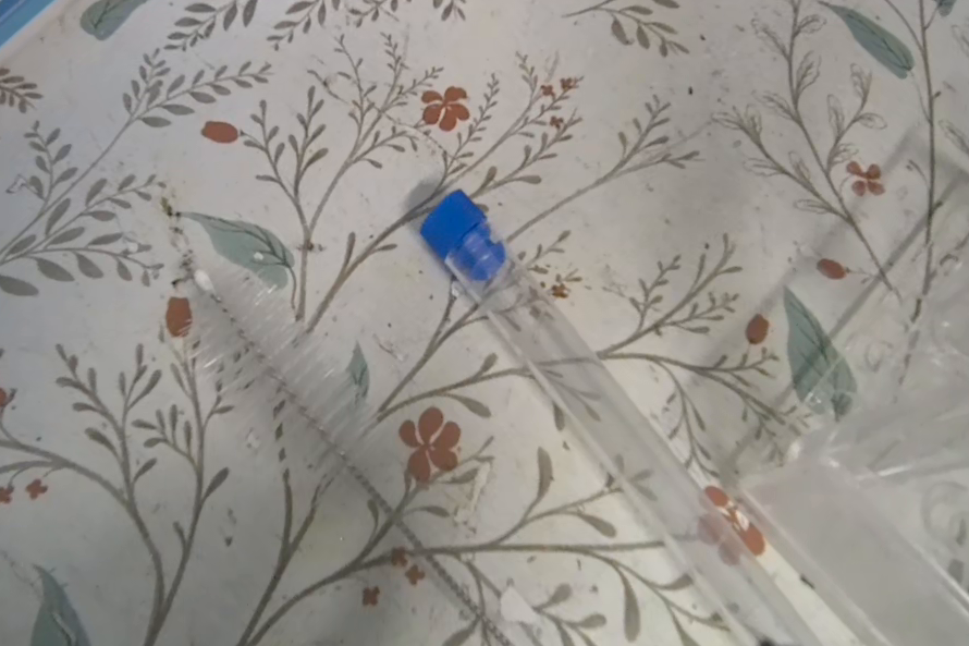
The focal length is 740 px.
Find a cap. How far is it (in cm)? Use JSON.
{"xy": [454, 227], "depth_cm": 18.6}
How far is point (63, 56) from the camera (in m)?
0.204
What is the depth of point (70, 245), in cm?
18.5
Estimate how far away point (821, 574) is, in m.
0.176
